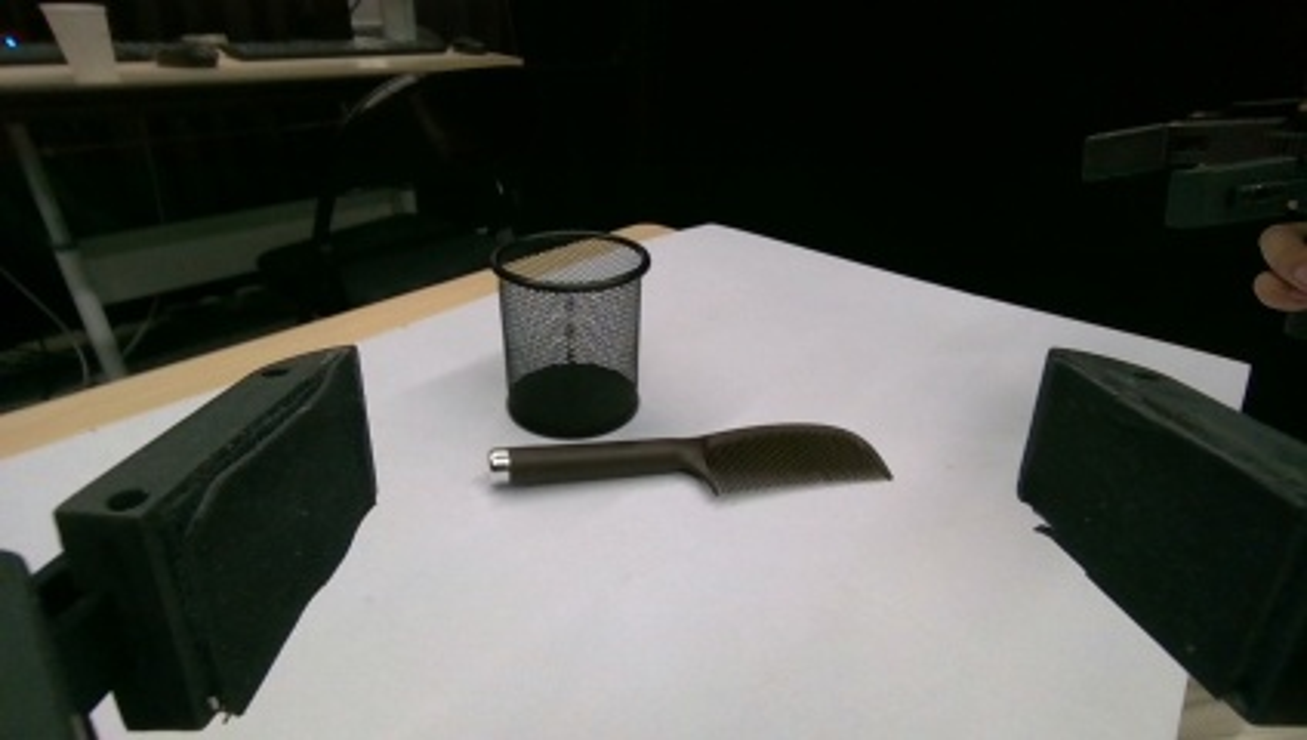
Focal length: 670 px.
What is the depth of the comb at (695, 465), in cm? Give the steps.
Real size ≈ 21.1 cm
Edges: (505, 482), (877, 450)
Size in pixels = sqrt((877 - 505)^2 + (482 - 450)^2) = 373 px
Depth = focal length * real size / size in pixels = 670 * 21.1 / 373 = 37.9 cm
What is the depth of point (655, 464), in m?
0.36
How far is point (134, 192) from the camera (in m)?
1.49
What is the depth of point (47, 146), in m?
1.36
